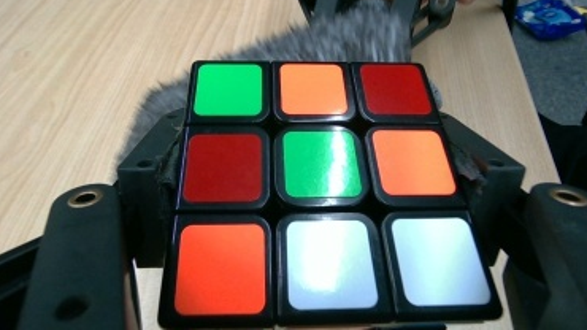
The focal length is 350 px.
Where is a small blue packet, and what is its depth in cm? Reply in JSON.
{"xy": [551, 16], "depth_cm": 121.0}
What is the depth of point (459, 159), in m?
0.077
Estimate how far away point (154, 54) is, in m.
0.299
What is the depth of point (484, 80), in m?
0.241
